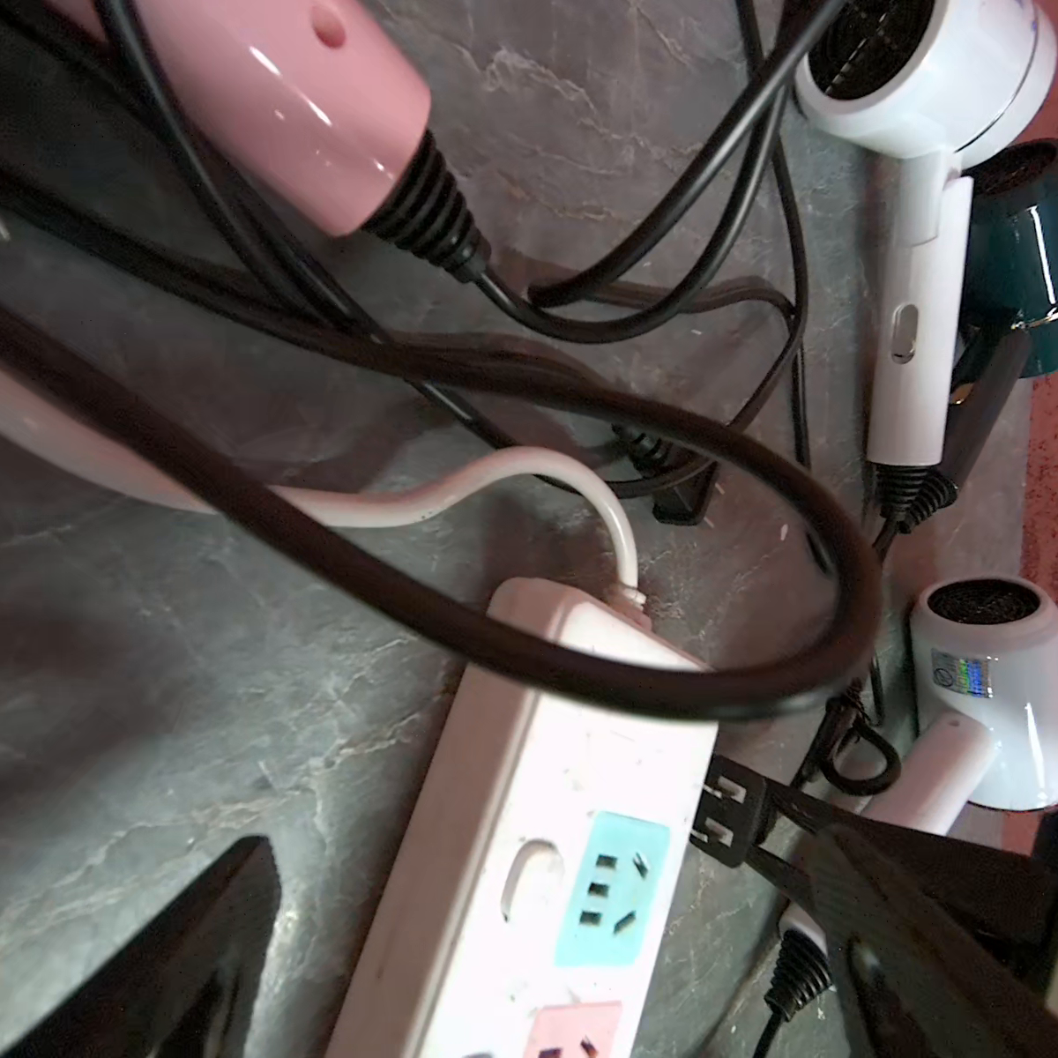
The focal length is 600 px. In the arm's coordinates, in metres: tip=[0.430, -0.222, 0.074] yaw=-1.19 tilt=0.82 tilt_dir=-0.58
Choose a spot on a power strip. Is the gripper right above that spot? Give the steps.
Power strip: at (511, 945)
Going straight down, the gripper lands at: (373, 746)
Offset right in the image ≈ 0.018 m
Offset up in the image ≈ -0.038 m
Image right, in the arm's axes = (cos(yaw), sin(yaw)) = (cos(-1.19), sin(-1.19)) = (0.372, -0.928)
Image up, in the arm's axes = (-sin(yaw), cos(yaw)) = (0.928, 0.372)
Move = offset right × image right + offset up × image up = 0.018 × (0.372, -0.928) + (-0.038) × (0.928, 0.372) = (-0.029, -0.031) m
Goal = tip + move = (0.430, -0.222) + (-0.029, -0.031) = (0.401, -0.253) m
Distance to move = √((-0.029)² + (-0.031)²) = 0.042 m
Lined up (within 0.02 m)? 0.042 ≥ 0.02, so no
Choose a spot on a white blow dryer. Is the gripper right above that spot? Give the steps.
White blow dryer: at (923, 78)
Going straight down, the gripper lands at: (373, 746)
Offset right in the image ≈ 0.186 m
Offset up in the image ≈ 0.197 m
Image right, in the arm's axes = (cos(yaw), sin(yaw)) = (cos(-1.19), sin(-1.19)) = (0.372, -0.928)
Image up, in the arm's axes = (-sin(yaw), cos(yaw)) = (0.928, 0.372)
Move = offset right × image right + offset up × image up = 0.186 × (0.372, -0.928) + 0.197 × (0.928, 0.372) = (0.252, -0.099) m
Goal = tip + move = (0.430, -0.222) + (0.252, -0.099) = (0.682, -0.321) m
Distance to move = √(0.252² + (-0.099)²) = 0.271 m
Lined up (within 0.02 m)? 0.271 ≥ 0.02, so no
